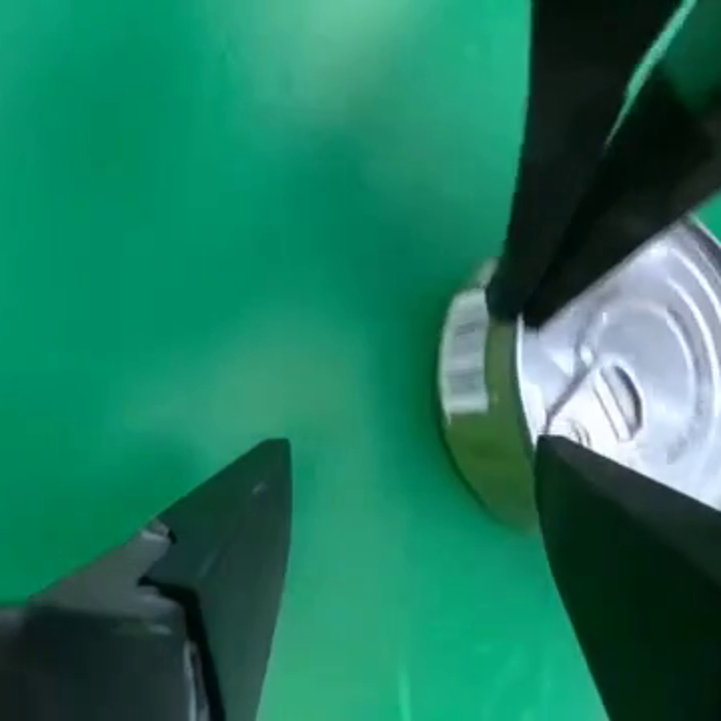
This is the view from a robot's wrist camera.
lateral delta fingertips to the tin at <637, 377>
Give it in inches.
I'd say 2 inches to the right.
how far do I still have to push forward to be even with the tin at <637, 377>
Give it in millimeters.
Approximately 49 millimeters.
